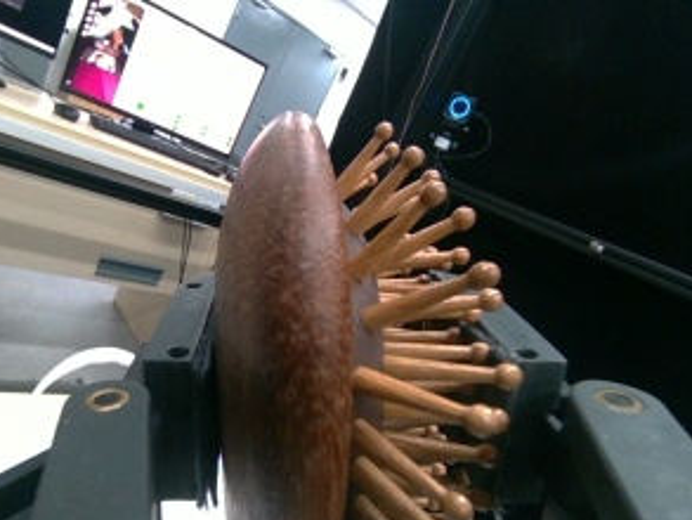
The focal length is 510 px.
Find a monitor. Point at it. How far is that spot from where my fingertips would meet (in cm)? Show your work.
Where the fingertips would meet: at (318, 317), depth ≈ 11.4 cm
Monitor: at (154, 69), depth ≈ 167.0 cm
Forward = object depth − fingertip depth = 167.0 − 11.4 = 155.6 cm
Right of the fingertips ≈ -40.3 cm
Down from the fingertips ≈ -70.7 cm
Total distance = √(forward² + right² + down²) = √(155.6² + (-40.3)² + (-70.7)²) = 175.6 cm
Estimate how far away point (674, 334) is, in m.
1.018
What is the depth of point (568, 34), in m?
1.265
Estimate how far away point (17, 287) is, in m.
1.978
